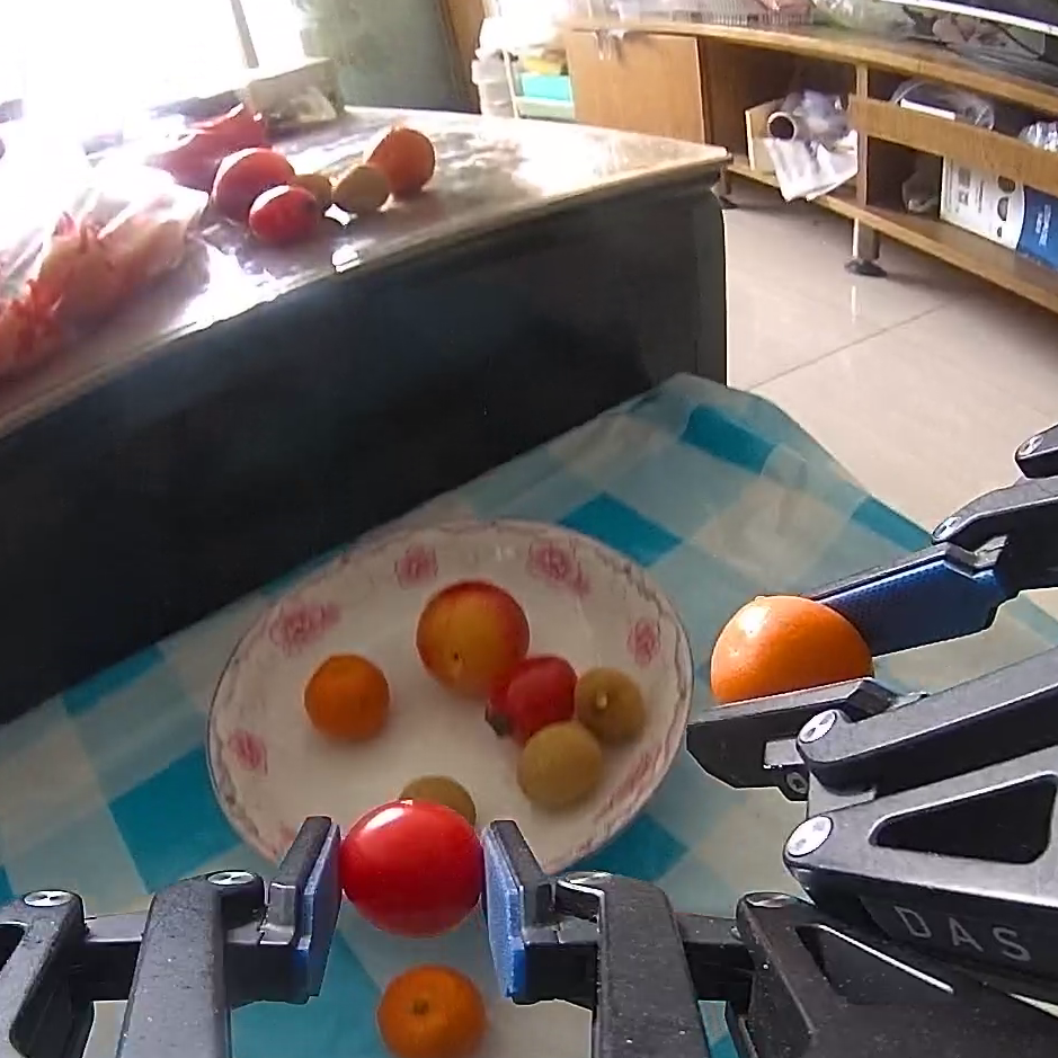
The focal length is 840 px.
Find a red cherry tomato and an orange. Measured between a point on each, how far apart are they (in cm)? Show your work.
Red cherry tomato: at (411, 859), depth ≈ 13.6 cm
Orange: at (781, 645), depth ≈ 14.4 cm
Offset in the image plane ≈ 7.6 cm
Depth offset = 14.4 − 13.6 = 0.8 cm
Distance = √(offset in the image plane² + depth offset²) = √(7.6² + 0.8²) = 7.6 cm
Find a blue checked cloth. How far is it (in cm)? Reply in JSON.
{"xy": [92, 798], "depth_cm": 33.0}
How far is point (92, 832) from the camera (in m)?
0.318
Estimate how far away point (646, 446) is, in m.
0.406
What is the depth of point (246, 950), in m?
0.097
